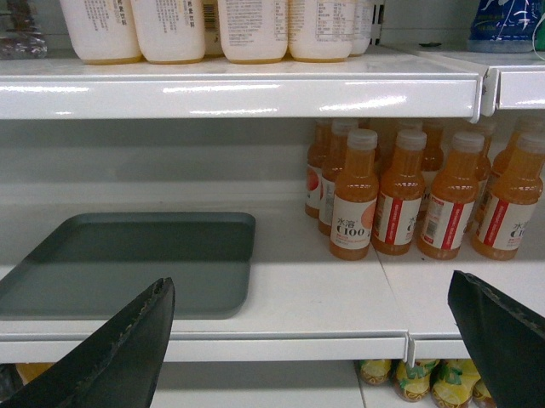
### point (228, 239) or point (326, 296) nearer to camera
The closer one is point (326, 296).

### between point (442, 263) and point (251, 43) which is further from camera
point (442, 263)

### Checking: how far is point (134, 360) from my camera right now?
The depth is 7.6 cm.

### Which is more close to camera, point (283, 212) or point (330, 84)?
Point (330, 84) is nearer.

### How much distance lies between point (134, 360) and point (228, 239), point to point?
Just about 50.1 cm.

